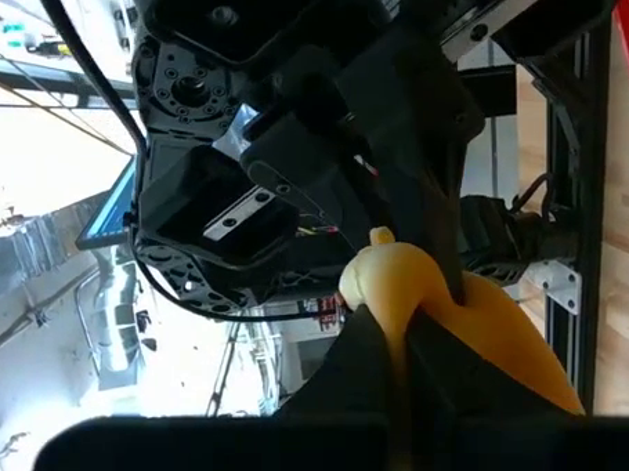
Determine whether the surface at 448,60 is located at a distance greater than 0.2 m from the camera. no
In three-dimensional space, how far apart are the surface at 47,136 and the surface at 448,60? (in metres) ~3.48 m
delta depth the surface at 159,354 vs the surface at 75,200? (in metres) ~0.89 m
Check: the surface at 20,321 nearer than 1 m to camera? no
